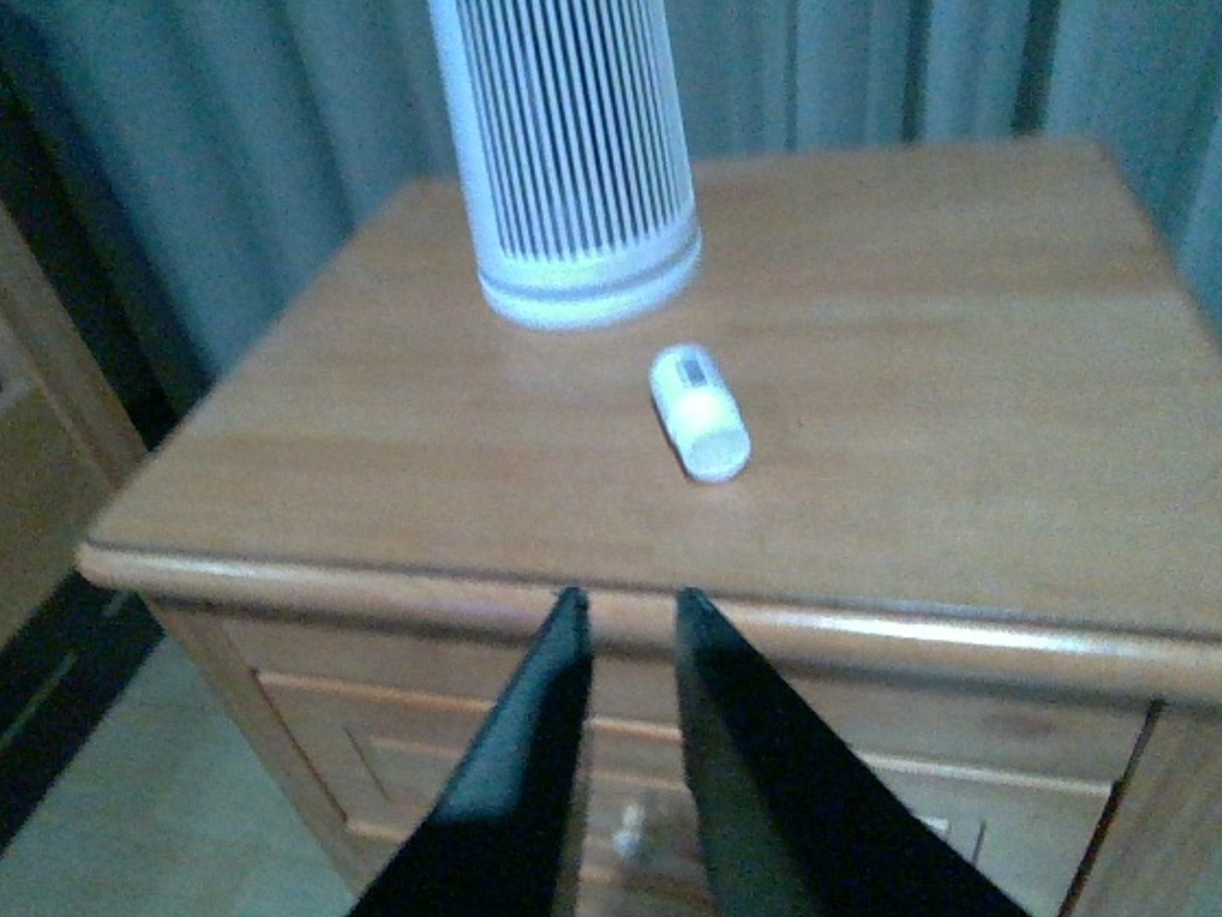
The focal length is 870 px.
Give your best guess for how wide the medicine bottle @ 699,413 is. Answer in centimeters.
3.2
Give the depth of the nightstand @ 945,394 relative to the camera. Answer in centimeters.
39.7
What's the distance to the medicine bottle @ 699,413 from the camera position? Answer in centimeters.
36.4
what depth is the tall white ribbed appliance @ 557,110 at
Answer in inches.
17.2
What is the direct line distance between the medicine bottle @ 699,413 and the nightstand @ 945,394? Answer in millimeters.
123
